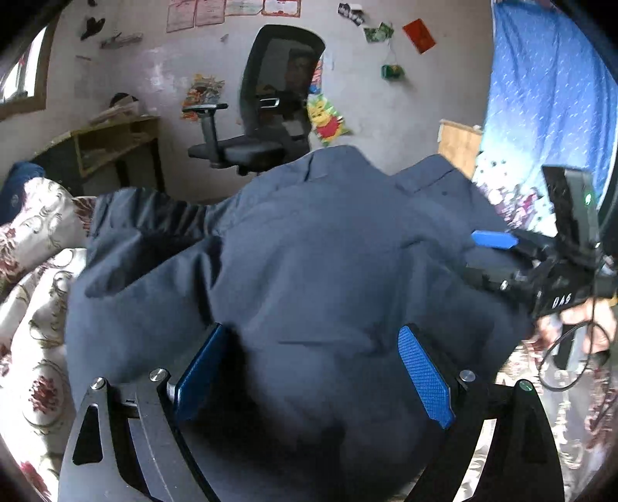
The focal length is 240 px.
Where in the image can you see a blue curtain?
[549,97]

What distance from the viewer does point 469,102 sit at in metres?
1.690

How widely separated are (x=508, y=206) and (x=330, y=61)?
152.2 centimetres

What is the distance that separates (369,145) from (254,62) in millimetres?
1443

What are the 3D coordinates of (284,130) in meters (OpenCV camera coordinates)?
(-0.096, -0.494, 0.805)

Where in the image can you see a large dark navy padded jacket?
[309,263]

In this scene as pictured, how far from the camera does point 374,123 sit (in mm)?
1679

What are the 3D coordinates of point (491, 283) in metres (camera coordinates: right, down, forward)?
(0.131, 0.017, 0.133)

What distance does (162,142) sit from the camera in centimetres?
126.4

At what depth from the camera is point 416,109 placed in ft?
5.474

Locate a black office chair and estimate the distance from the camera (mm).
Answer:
(267, 116), 738 mm

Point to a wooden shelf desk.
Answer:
(112,143)

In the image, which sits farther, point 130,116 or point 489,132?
point 130,116

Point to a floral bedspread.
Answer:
[35,348]

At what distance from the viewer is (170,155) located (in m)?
1.341

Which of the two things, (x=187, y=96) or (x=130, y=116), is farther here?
(x=187, y=96)

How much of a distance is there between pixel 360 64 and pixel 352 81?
175 millimetres

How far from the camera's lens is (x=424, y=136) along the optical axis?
1.862 metres

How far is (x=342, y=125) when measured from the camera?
1.628 m

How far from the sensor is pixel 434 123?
5.884ft

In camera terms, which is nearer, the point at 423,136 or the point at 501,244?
the point at 501,244

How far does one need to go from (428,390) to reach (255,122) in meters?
0.867
